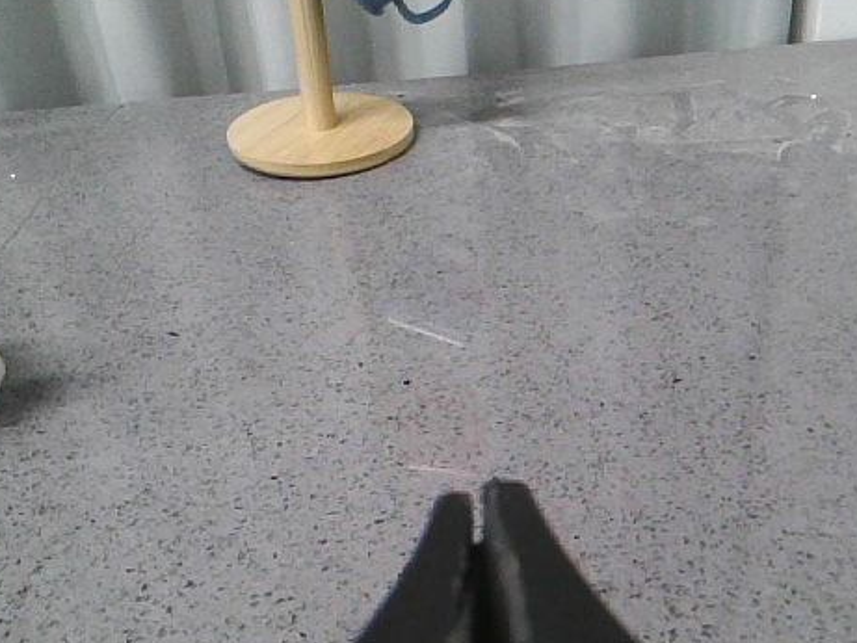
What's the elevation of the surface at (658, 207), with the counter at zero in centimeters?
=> approx. 0.0 cm
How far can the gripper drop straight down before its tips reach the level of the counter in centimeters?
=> approx. 14.4 cm
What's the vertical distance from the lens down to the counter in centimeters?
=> approx. 23.3 cm
